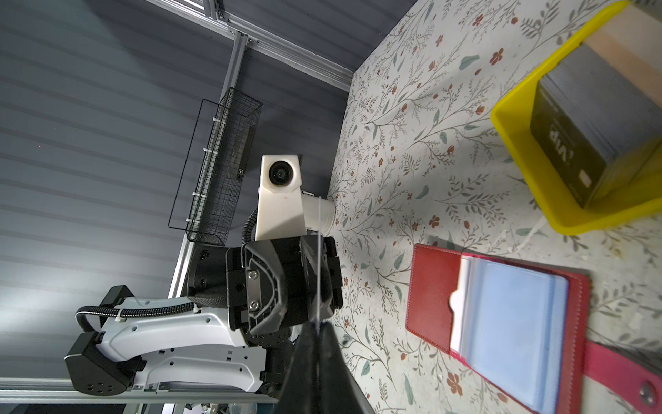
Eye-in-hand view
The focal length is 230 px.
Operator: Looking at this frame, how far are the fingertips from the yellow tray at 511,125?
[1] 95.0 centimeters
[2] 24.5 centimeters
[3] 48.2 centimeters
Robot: 2
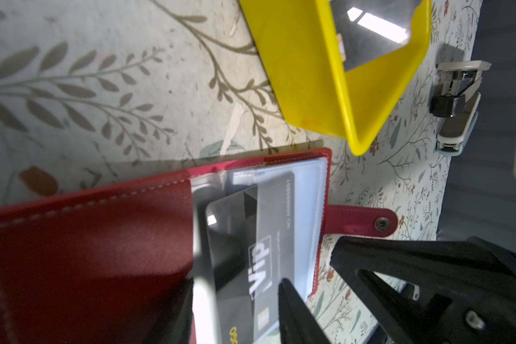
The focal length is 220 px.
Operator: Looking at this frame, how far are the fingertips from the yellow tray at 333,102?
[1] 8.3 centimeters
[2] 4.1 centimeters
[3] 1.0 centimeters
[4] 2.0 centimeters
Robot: 1
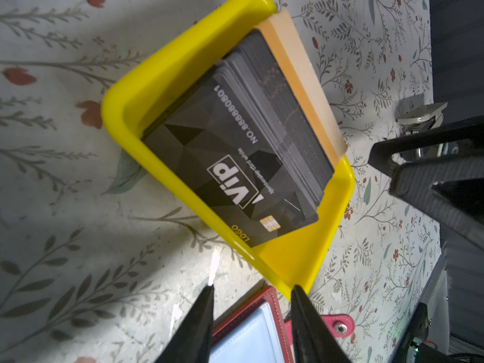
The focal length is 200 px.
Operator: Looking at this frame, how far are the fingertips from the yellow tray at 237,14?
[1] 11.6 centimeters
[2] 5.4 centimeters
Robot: 1
